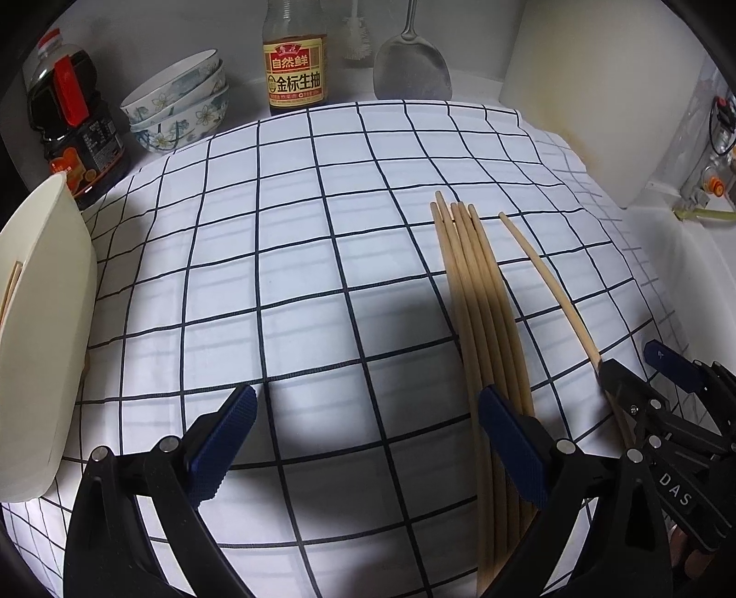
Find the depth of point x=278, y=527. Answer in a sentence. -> The camera is 9.1 cm from point x=278, y=527.
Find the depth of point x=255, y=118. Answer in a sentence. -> The camera is 25.8 cm from point x=255, y=118.
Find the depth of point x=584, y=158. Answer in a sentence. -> The camera is 24.4 cm from point x=584, y=158.
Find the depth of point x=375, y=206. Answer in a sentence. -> The camera is 18.1 cm from point x=375, y=206.
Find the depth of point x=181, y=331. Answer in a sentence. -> The camera is 13.2 cm from point x=181, y=331.
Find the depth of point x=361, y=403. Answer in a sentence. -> The camera is 12.1 cm from point x=361, y=403.
